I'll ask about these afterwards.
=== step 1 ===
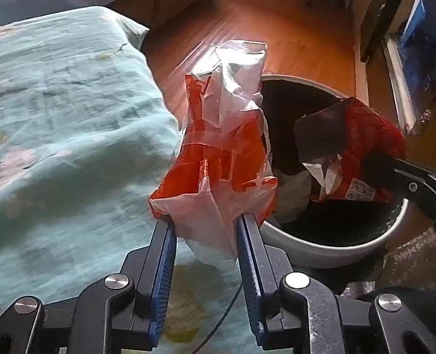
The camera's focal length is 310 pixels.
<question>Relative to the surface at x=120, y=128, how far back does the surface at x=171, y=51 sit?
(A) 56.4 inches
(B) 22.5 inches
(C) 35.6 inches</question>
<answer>C</answer>
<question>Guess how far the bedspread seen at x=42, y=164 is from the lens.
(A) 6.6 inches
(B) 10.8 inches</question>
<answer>A</answer>
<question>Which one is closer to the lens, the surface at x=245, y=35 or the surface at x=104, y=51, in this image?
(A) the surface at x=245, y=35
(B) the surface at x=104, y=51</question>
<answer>B</answer>
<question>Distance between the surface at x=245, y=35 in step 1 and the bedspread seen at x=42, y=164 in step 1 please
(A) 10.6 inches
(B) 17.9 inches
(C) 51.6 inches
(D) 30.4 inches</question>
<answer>C</answer>
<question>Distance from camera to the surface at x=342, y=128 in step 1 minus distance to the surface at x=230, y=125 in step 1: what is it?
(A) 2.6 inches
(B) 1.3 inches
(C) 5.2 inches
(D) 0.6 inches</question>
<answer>B</answer>
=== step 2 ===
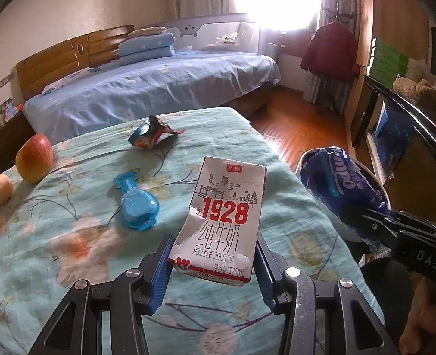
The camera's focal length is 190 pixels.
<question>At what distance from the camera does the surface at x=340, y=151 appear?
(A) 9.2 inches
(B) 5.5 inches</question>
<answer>B</answer>
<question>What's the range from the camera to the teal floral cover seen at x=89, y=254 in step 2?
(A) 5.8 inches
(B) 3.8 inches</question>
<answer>A</answer>
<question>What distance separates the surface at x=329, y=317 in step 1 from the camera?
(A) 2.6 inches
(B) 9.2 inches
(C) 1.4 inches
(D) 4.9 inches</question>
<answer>A</answer>
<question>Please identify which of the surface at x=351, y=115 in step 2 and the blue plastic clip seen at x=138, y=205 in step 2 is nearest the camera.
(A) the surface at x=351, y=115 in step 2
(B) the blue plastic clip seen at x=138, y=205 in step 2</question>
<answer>B</answer>
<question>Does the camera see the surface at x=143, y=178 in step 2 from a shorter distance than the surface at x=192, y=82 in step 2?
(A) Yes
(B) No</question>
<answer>A</answer>
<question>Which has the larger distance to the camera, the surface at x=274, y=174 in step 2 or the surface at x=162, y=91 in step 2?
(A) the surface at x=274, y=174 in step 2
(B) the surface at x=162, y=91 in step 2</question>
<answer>B</answer>
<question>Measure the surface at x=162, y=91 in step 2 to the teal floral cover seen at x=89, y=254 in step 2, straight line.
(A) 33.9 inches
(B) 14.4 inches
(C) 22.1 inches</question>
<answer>C</answer>
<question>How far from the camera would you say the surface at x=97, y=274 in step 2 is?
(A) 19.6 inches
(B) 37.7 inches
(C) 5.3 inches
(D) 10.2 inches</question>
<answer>C</answer>
